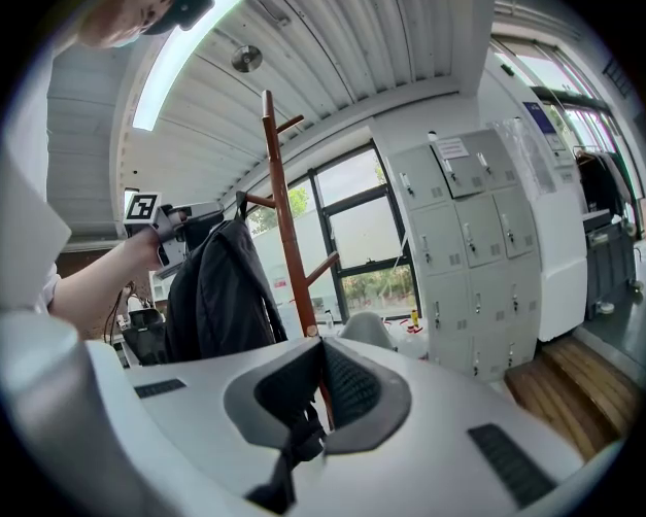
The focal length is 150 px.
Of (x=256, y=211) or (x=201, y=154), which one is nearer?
(x=201, y=154)

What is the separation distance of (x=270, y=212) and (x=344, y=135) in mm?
1697

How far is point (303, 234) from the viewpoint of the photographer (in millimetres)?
2286

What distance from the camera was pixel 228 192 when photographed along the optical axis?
98.47 inches

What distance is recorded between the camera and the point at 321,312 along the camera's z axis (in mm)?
2223

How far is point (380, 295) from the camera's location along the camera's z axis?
1.833 metres

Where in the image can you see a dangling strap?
[293, 449]

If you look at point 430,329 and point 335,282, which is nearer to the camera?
point 430,329

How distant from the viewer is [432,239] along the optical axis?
875 mm

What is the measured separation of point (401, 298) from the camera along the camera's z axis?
1.717 meters

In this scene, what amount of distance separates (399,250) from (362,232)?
49.3 centimetres

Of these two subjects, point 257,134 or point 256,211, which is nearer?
point 257,134

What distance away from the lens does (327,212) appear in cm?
205.2

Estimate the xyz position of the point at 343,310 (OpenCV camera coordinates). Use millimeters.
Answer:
(275, 698, 2010)

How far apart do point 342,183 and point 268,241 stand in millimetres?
1558

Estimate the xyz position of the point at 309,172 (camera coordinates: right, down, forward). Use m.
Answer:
(-0.200, -1.275, 2.131)

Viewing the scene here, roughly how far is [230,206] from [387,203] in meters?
2.735

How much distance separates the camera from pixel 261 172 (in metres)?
2.073
